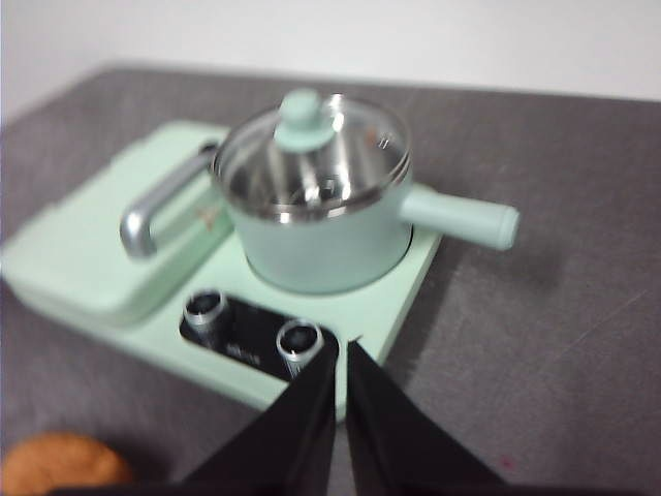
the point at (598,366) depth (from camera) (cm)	36.2
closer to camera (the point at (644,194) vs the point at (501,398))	point at (501,398)
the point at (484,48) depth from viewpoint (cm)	67.1
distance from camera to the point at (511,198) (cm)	51.4
